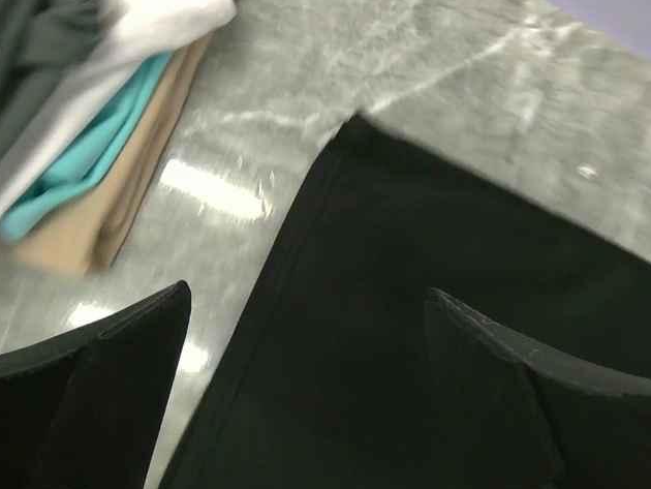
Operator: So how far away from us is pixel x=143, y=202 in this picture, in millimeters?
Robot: 255 mm
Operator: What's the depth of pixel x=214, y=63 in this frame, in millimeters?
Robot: 256 mm
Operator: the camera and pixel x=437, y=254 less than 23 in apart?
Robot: yes
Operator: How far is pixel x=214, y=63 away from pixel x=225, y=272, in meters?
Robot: 0.134 m
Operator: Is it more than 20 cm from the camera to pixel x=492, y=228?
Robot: yes
